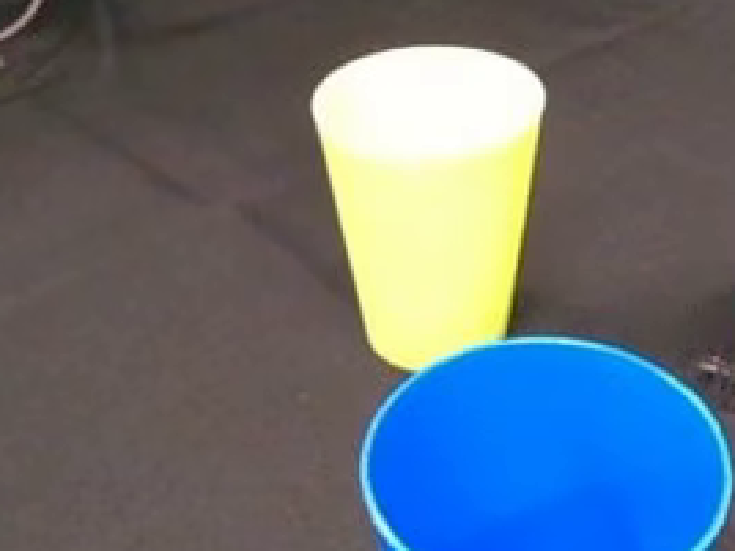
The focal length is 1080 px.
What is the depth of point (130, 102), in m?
0.480
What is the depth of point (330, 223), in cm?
39.8
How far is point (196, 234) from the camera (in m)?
0.395
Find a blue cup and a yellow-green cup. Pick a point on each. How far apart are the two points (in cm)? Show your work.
Blue cup: pixel (544, 478), depth ≈ 22.9 cm
Yellow-green cup: pixel (429, 132), depth ≈ 33.0 cm
Gap across the image ≈ 9.0 cm
Depth gap = 33.0 − 22.9 = 10.1 cm
Straight-line distance = √(gap across the image² + depth gap²) = √(9.0² + 10.1²) = 13.5 cm
